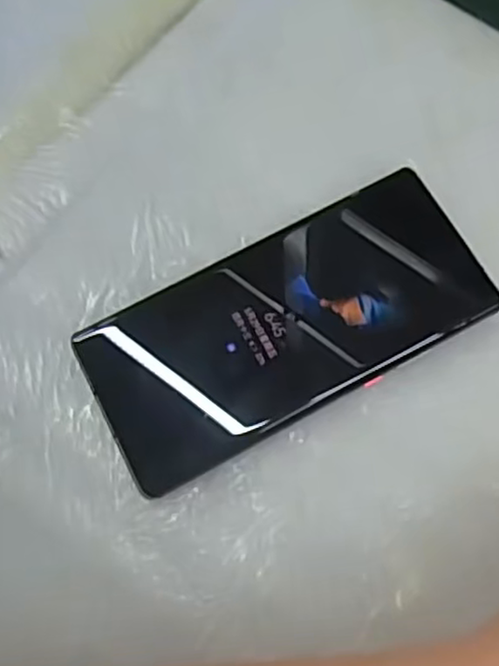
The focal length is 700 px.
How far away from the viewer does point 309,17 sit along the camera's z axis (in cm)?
33.2

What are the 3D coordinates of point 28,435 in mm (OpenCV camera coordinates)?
(-85, 40, 274)

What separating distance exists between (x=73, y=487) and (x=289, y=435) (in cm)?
8.4

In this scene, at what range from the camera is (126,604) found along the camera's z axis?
25.2cm

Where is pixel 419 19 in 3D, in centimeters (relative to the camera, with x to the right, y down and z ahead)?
(8.0, -14.8, 32.5)

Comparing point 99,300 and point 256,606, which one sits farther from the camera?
point 99,300

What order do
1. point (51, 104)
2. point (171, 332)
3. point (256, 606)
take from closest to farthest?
point (256, 606) < point (171, 332) < point (51, 104)

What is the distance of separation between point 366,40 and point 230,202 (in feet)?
0.34

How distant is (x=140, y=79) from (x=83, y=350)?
0.14 m

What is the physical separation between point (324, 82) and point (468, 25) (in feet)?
0.24

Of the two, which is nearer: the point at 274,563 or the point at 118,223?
the point at 274,563

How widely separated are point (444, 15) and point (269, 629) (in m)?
0.28

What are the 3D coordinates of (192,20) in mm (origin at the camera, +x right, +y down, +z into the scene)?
(-28, -152, 340)

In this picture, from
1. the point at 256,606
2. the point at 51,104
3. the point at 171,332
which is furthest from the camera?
the point at 51,104

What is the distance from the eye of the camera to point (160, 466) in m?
0.26

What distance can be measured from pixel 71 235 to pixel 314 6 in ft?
0.53

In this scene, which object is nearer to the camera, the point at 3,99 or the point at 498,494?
the point at 498,494

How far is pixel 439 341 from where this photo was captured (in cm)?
27.4

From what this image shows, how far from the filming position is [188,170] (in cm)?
31.2

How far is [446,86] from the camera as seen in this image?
0.31 m

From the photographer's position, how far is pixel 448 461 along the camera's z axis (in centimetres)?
26.2

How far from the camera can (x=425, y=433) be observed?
26.5 centimetres

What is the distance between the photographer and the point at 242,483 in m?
0.27
